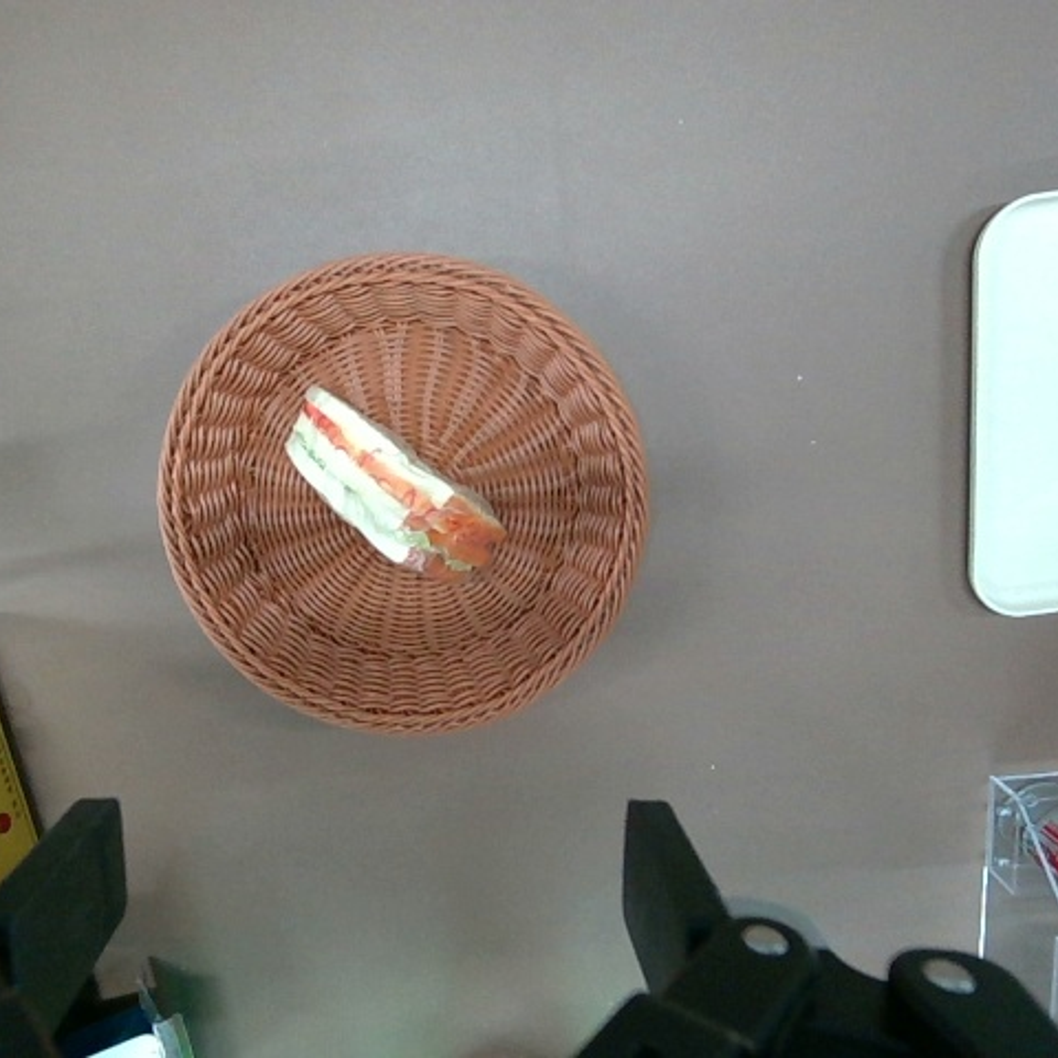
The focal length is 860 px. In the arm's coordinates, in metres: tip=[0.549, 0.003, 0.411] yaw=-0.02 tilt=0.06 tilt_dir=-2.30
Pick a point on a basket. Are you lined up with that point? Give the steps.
Basket: pixel (441, 347)
Where the gripper would land: (441, 522)
Offset right in the picture ≈ -0.002 m
Offset up in the picture ≈ 0.090 m
Picture right, in the arm's axes = (cos(yaw), sin(yaw)) = (cos(-0.02), sin(-0.02)) = (1.000, -0.020)
Picture up, in the arm's axes = (-sin(yaw), cos(yaw)) = (0.020, 1.000)
Move = offset right × picture right + offset up × picture up = -0.002 × (1.000, -0.020) + 0.090 × (0.020, 1.000) = (0.000, 0.090) m
Target = tip + move = (0.549, 0.003) + (0.000, 0.090) = (0.549, 0.093) m
Distance to move = √(0.000² + 0.090²) = 0.090 m
Lined up (within 0.02 m)? 0.090 ≥ 0.02, so no
